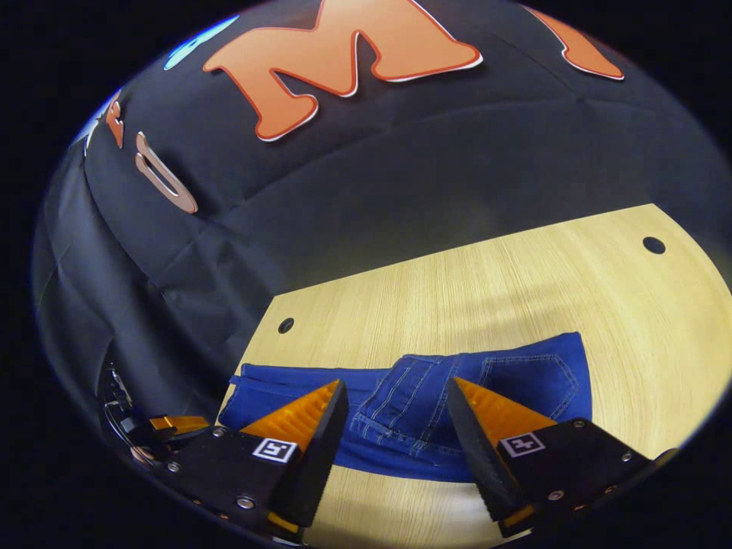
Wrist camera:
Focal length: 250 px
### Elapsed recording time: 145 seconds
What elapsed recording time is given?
The elapsed recording time is 145 seconds.

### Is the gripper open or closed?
The gripper is open.

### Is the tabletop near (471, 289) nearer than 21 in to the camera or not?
yes

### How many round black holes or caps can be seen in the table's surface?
Two

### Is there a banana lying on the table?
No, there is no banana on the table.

